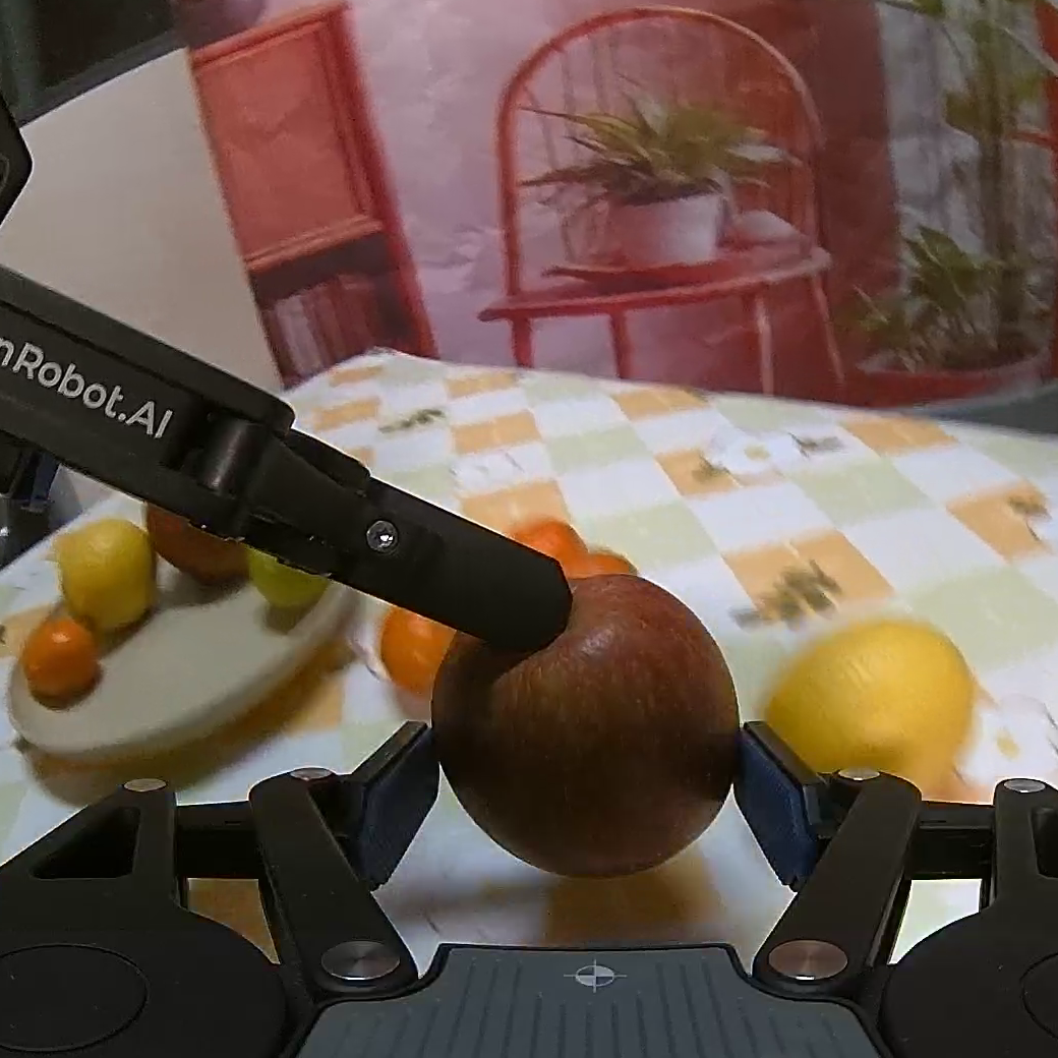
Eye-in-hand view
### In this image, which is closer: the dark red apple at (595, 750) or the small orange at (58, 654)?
the dark red apple

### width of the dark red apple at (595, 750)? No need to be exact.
2 in

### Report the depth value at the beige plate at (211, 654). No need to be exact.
13 in

